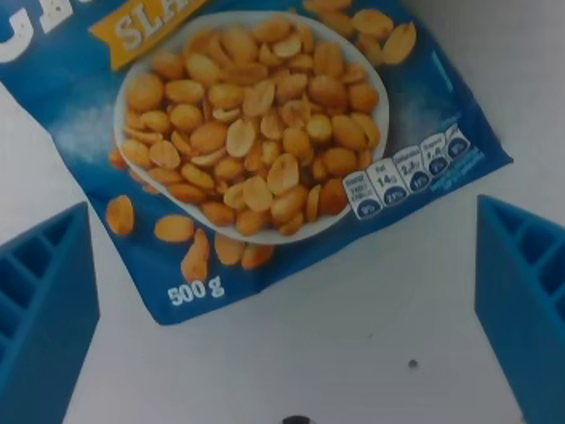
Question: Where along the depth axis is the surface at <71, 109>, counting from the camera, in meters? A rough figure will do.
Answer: The depth is 0.31 m.

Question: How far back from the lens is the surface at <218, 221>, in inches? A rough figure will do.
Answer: I'd estimate 13 in.

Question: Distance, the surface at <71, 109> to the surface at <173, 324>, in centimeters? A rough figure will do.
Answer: I'd say 10 cm.

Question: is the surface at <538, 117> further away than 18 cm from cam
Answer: Yes.

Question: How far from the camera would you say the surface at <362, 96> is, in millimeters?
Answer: Somewhere near 310 mm.

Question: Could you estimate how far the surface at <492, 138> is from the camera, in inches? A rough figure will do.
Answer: Estimated at 13 in.

